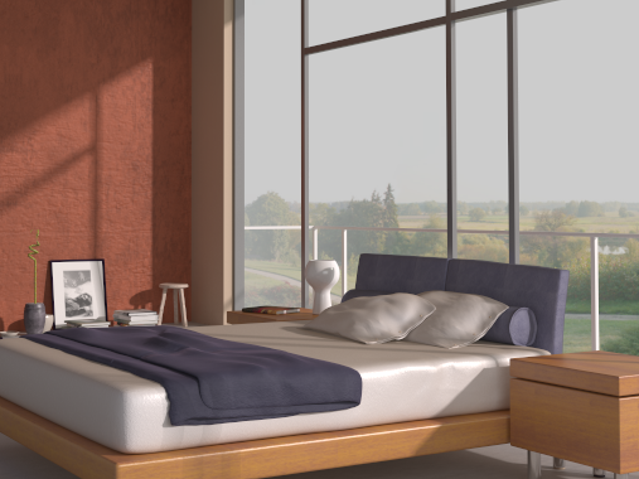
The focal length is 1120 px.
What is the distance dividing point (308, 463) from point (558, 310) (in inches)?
64.3

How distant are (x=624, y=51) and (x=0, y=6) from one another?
62.9 ft

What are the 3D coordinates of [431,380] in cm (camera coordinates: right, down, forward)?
(49, 61, 497)

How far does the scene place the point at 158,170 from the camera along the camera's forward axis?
9.32 meters

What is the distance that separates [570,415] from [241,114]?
4899 millimetres

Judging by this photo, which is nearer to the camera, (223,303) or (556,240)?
(223,303)

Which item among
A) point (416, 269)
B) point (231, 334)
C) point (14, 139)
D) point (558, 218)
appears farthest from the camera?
point (558, 218)

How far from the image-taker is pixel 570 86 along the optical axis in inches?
995

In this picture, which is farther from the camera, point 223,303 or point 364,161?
point 364,161

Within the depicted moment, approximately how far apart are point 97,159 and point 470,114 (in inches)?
688

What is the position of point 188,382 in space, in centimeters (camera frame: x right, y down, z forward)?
(-51, 55, 433)

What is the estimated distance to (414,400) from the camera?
16.2 ft

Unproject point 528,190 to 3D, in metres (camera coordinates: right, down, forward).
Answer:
(4.70, -1.11, 25.45)

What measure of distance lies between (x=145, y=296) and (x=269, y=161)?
667 inches

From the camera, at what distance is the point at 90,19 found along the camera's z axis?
895cm

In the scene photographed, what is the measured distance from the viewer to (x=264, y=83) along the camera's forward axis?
2602 cm

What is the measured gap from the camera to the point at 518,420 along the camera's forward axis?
5059 millimetres

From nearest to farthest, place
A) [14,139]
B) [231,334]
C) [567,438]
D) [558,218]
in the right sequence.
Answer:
[567,438]
[231,334]
[14,139]
[558,218]

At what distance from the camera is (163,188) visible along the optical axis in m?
9.35

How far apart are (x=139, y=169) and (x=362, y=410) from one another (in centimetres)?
493

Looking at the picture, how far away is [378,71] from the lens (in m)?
25.7

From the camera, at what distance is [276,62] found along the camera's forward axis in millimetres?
25980
